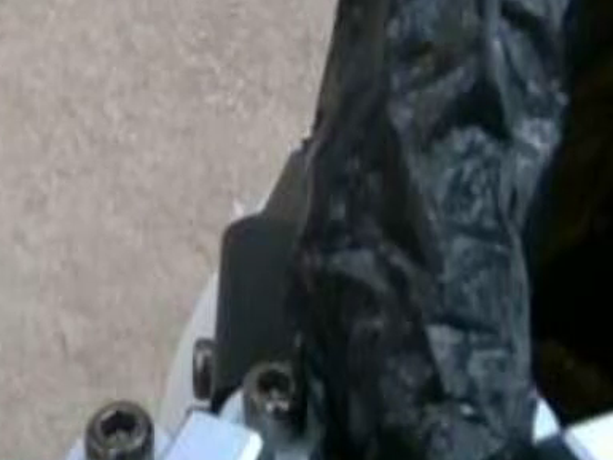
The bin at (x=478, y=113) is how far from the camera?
It's 100 mm away.
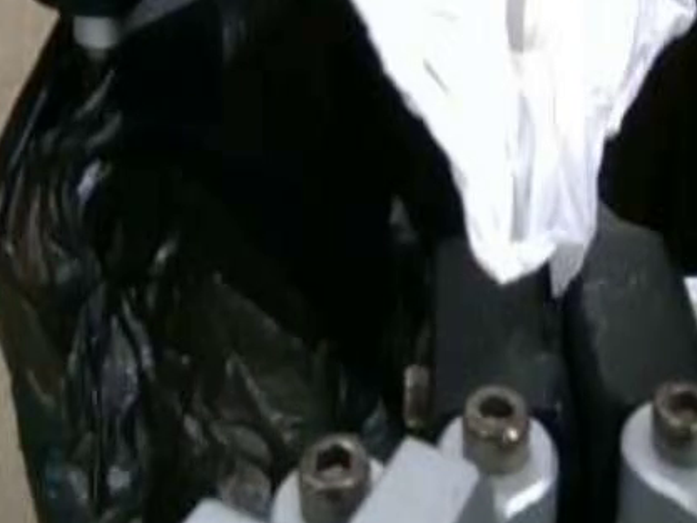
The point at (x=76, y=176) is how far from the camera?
It's 199 mm away.
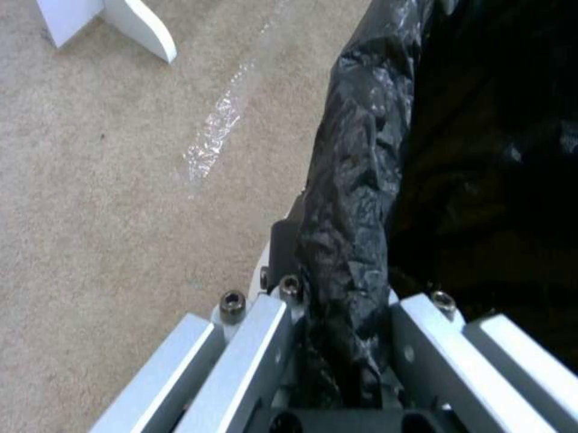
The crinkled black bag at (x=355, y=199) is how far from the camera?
It's 94 mm away.
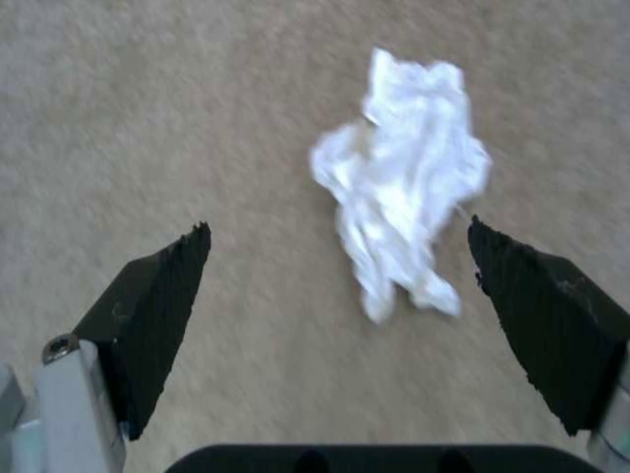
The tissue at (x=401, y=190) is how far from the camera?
It's 202 mm away.
